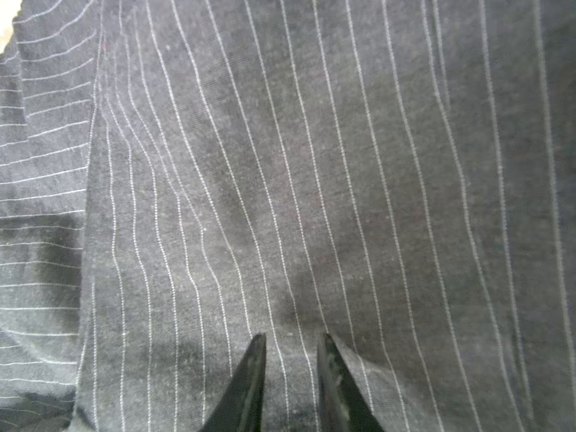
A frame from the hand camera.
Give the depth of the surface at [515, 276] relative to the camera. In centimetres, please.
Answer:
The camera is 7.8 centimetres from the surface at [515, 276].
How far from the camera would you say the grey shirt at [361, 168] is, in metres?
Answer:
Roughly 0.090 metres from the viewpoint.
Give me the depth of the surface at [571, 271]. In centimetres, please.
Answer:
It's about 7.2 centimetres away.
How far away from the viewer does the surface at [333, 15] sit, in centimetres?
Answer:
Its depth is about 8.2 centimetres.
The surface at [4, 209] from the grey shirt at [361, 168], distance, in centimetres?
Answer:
Roughly 23.1 centimetres.
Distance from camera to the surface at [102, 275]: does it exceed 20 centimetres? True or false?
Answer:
False
